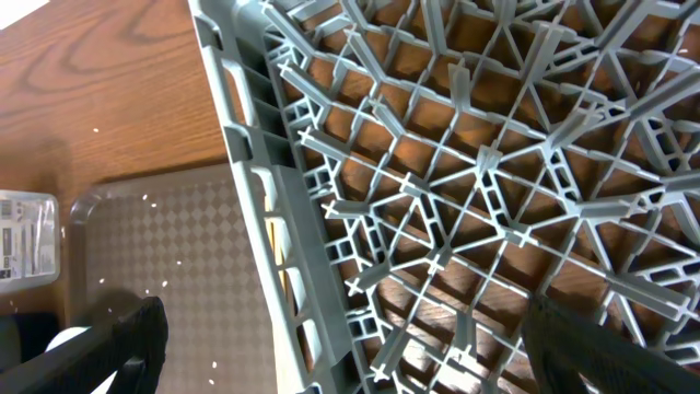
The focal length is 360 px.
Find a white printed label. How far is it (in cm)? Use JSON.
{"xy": [22, 235], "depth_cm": 40.7}
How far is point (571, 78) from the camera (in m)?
0.260
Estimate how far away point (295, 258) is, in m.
0.269
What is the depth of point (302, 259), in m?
0.276
